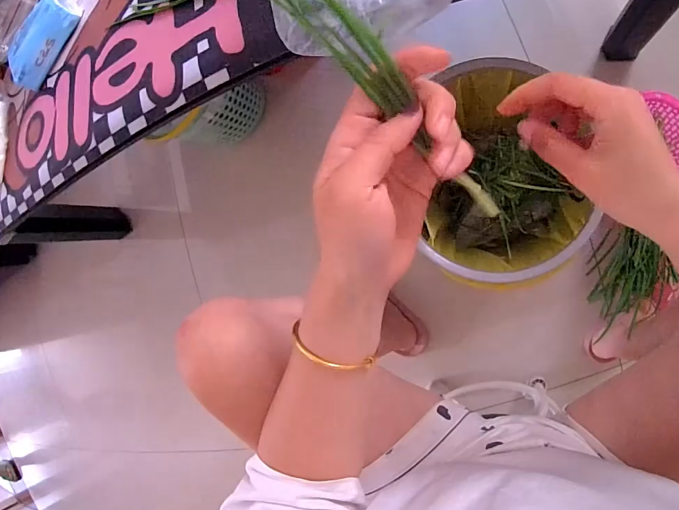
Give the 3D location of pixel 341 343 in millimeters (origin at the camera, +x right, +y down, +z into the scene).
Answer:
(1, 56, 265)

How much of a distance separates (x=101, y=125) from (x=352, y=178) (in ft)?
1.223

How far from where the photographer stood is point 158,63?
0.391 m

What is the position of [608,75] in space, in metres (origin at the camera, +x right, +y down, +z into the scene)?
(0.509, -0.347, 0.648)

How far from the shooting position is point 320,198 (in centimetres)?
22.6

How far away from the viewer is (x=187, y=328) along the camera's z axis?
14.22 inches

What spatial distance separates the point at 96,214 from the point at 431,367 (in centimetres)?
87.5

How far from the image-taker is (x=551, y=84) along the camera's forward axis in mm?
223

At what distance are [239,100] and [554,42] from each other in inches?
39.76

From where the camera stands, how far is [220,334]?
0.341 metres

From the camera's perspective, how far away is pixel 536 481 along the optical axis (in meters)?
0.284

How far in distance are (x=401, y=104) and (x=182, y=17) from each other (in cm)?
31.2

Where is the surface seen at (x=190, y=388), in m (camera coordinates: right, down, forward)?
(-0.134, 0.116, 0.346)

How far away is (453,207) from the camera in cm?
61.2

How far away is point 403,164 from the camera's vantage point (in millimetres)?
247

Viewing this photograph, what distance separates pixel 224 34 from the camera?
0.365 m
